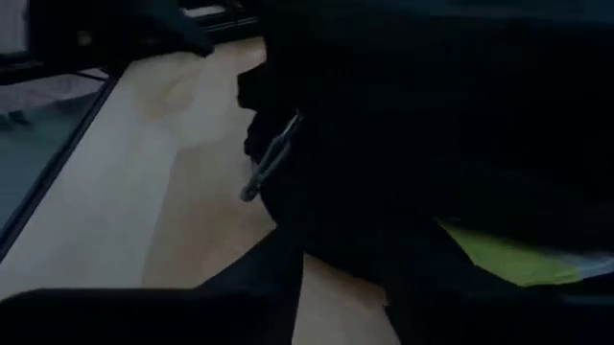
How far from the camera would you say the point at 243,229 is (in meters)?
0.22

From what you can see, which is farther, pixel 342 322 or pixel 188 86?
pixel 188 86

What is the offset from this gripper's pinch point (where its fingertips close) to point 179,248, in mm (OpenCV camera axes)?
(-100, 34, 109)

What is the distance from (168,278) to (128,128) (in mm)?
201

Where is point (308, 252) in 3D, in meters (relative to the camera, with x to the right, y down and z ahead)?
(0.000, 0.051, 0.202)

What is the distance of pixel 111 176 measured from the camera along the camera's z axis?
283mm

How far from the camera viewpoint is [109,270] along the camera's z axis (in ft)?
0.70

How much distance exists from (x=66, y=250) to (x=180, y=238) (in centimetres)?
9.1

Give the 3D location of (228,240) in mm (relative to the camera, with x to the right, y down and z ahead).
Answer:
(-55, 46, 218)

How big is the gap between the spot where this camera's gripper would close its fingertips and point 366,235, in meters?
0.07

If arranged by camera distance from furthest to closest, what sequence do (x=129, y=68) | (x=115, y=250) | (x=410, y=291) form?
(x=129, y=68) → (x=115, y=250) → (x=410, y=291)

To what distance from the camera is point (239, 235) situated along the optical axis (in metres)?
0.22

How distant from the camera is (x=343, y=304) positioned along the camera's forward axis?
0.579 feet

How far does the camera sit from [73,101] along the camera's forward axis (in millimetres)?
397

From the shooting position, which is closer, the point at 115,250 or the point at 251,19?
the point at 115,250

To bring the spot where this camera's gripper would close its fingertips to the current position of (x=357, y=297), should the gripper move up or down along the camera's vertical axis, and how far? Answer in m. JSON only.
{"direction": "down", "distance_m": 0.052}

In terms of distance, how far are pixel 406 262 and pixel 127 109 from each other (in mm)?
381

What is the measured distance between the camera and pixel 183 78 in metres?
0.39

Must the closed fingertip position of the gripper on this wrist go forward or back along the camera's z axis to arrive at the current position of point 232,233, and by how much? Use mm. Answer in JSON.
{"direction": "forward", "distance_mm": 112}

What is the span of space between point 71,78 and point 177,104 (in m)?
0.23

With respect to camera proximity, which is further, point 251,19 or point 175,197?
point 251,19

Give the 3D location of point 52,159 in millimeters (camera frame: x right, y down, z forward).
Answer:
(-262, -15, 317)

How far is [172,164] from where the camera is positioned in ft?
0.93

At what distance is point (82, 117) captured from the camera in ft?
1.20

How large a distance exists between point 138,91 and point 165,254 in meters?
0.26

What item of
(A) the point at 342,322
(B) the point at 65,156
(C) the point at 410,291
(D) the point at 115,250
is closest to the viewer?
(C) the point at 410,291
